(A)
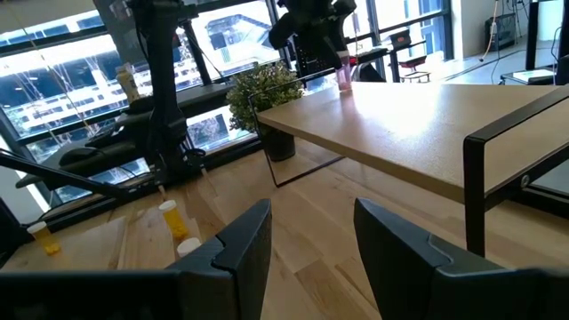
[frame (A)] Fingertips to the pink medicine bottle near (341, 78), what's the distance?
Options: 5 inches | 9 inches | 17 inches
17 inches
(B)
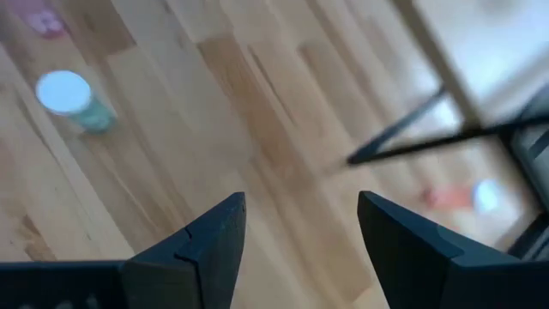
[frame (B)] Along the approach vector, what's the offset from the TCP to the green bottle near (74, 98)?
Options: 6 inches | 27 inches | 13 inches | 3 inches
3 inches
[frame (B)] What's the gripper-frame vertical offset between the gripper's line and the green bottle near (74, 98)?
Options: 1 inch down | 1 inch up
1 inch up
